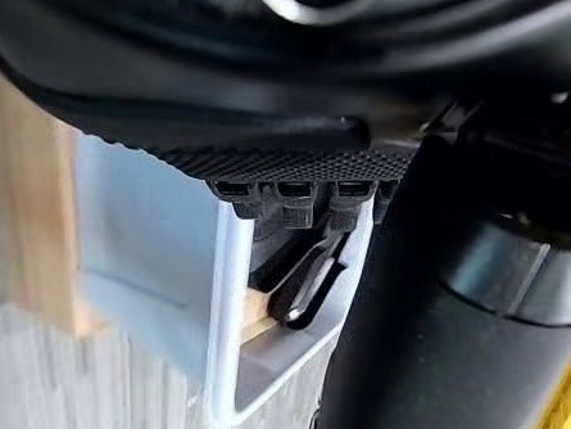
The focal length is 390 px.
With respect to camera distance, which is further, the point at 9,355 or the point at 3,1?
the point at 9,355

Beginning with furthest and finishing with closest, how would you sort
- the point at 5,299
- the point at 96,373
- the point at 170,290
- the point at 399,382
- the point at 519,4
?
the point at 96,373 → the point at 5,299 → the point at 170,290 → the point at 399,382 → the point at 519,4

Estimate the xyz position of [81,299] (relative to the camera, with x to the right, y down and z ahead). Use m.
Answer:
(-0.295, 0.127, 0.594)

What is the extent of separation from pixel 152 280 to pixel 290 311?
227mm

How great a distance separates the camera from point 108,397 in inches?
35.77

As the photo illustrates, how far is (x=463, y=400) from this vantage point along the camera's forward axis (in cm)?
5.9

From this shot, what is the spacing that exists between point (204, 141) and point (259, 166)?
2.5 cm

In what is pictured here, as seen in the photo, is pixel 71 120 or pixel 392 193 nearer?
pixel 71 120

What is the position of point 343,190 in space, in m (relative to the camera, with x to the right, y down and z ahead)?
(0.019, -0.007, 0.124)

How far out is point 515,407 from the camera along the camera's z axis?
0.06 meters

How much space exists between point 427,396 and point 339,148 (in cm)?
4.5

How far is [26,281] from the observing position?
634mm

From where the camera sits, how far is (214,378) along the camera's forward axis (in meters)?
0.44

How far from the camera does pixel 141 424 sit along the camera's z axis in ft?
3.37

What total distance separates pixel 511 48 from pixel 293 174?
0.185 feet

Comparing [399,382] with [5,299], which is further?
[5,299]

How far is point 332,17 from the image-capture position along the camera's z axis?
4.9 cm

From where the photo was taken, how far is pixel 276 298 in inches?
24.34

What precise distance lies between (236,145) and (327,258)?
1.944ft

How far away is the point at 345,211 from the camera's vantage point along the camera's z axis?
5.70 inches

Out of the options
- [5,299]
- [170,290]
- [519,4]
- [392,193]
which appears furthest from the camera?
[5,299]

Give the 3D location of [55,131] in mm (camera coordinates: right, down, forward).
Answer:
(-278, -98, 525)

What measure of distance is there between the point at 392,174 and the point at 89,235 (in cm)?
54.7
